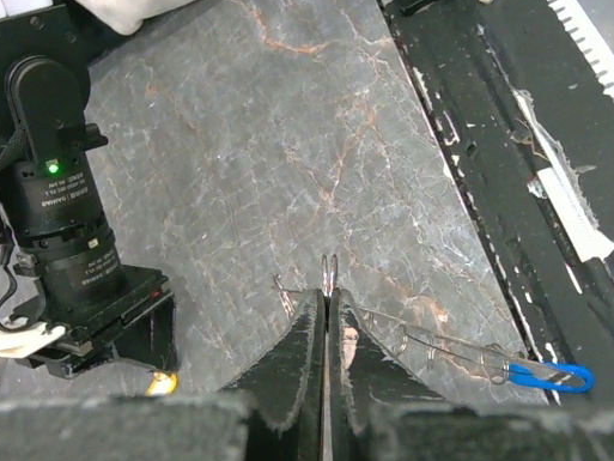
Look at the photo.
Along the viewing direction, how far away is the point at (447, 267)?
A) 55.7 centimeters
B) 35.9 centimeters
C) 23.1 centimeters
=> B)
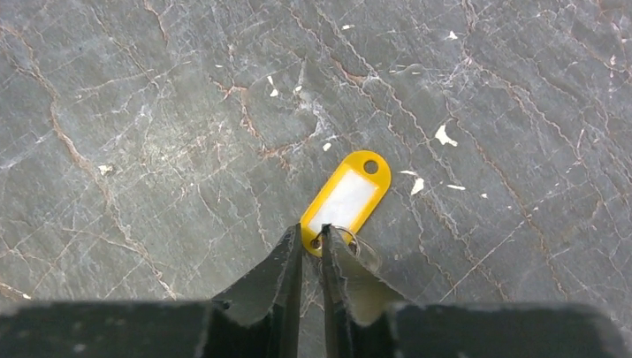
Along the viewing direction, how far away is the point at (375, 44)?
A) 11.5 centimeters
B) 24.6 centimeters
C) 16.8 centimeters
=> C)
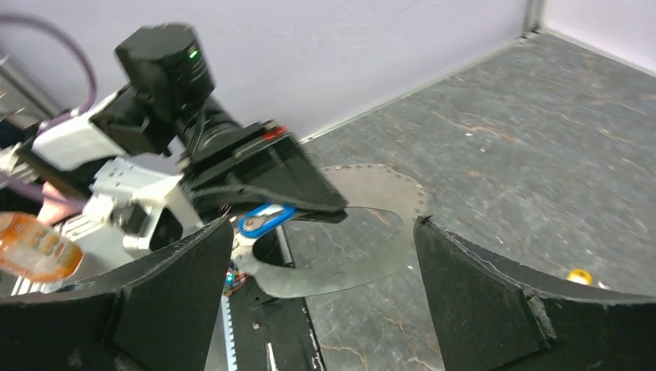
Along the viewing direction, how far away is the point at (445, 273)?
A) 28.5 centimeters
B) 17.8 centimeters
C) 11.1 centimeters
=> C)
